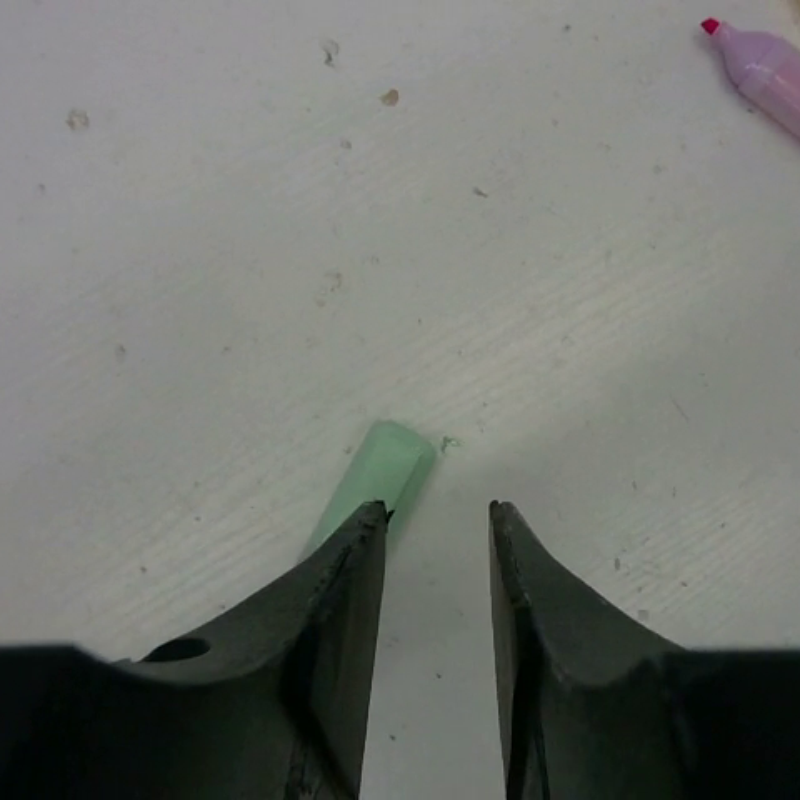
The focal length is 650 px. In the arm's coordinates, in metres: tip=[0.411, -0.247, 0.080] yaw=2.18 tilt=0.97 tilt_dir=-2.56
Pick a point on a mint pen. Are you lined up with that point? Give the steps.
Mint pen: pixel (375, 484)
Spot straight below the gripper: (448, 504)
Error right in the picture: about -0.023 m
Error up in the picture: about 0.007 m
Picture right, in the arm's axes = (cos(yaw), sin(yaw)) = (cos(2.18), sin(2.18)) = (-0.572, 0.820)
Picture up, in the arm's axes = (-sin(yaw), cos(yaw)) = (-0.820, -0.572)
Move = error right * picture right + error up * picture up = -0.023 * (-0.572, 0.820) + 0.007 * (-0.820, -0.572) = (0.007, -0.023) m
Goal = tip + move = (0.411, -0.247) + (0.007, -0.023) = (0.418, -0.270) m
Distance to move = sqrt(0.007^2 + (-0.023)^2) = 0.024 m
Lined up (within 0.02 m)? 0.024 >= 0.02, so no
